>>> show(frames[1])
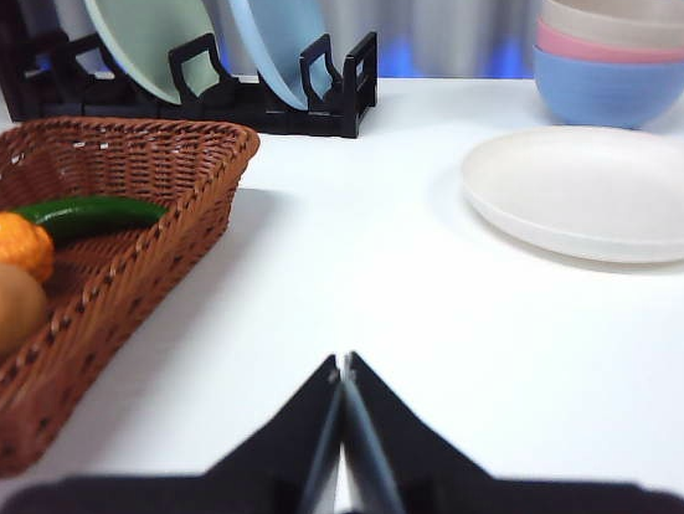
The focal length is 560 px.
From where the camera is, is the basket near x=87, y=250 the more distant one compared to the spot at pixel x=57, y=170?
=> No.
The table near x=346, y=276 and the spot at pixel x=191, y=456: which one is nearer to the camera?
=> spot at pixel x=191, y=456
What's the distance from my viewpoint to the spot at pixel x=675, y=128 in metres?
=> 0.567
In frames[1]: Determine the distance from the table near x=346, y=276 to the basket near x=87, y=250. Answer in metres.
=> 0.174
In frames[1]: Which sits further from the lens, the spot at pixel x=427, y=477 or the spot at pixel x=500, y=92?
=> spot at pixel x=500, y=92
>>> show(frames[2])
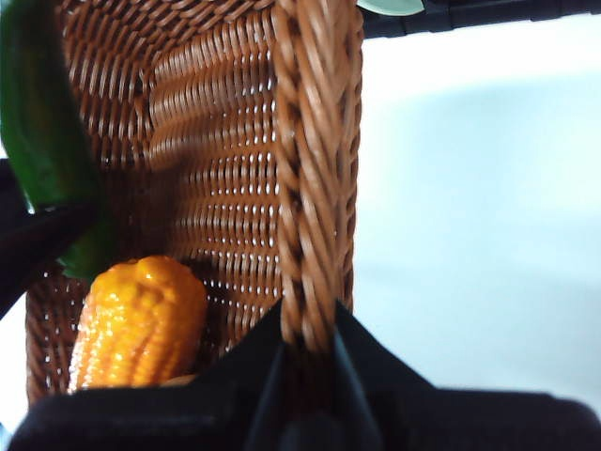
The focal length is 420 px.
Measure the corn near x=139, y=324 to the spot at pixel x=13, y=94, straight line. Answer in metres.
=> 0.106
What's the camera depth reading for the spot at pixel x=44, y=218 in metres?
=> 0.194
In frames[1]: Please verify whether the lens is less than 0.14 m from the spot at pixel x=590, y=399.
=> No.
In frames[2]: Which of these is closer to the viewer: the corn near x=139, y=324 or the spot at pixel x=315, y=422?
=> spot at pixel x=315, y=422
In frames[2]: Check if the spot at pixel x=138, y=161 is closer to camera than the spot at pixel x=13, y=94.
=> No.
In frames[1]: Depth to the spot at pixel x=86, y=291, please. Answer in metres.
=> 0.243
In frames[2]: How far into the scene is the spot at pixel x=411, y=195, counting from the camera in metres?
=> 0.387
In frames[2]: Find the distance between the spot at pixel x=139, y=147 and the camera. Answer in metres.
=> 0.247
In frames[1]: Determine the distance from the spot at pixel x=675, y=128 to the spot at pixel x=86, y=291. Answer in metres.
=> 0.571
